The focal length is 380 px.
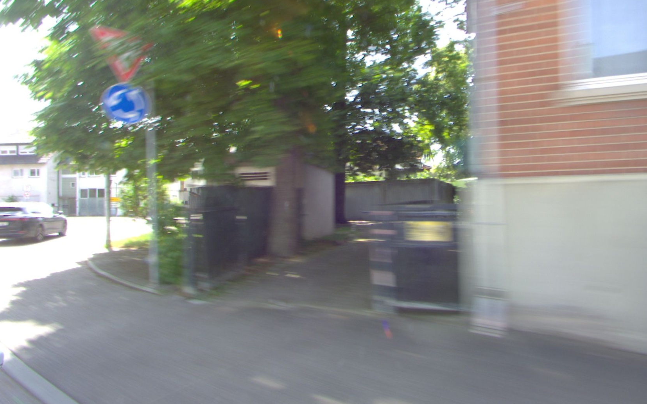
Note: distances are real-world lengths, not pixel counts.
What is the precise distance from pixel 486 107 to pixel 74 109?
650 cm

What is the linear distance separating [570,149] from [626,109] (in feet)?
1.93

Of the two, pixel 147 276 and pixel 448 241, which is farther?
pixel 147 276

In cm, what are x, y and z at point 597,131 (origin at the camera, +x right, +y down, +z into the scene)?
(264, -65, 356)

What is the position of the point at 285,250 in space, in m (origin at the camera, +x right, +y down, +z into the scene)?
(-0.75, 0.93, 7.72)

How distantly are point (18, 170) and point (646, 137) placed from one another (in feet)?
198

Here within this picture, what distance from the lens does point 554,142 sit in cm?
368

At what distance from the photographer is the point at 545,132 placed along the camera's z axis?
12.3 ft

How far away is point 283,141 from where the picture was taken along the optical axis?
6.39m

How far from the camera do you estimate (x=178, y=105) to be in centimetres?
675

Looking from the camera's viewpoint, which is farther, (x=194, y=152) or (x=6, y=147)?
(x=6, y=147)

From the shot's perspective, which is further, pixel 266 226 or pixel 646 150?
pixel 266 226

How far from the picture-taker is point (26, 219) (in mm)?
14055

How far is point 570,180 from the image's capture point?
3.59 meters

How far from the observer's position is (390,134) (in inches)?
677

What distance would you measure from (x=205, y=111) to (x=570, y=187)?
557cm

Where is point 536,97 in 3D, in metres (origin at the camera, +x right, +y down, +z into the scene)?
(2.16, -1.03, 3.79)

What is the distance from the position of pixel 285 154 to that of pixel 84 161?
561 cm

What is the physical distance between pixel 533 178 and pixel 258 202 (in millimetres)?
5292

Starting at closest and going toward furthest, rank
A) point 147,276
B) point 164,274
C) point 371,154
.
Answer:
point 164,274, point 147,276, point 371,154

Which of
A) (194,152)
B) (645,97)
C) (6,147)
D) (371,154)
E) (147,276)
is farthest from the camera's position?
(6,147)

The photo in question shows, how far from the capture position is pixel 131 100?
6.05 metres

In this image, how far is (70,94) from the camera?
265 inches
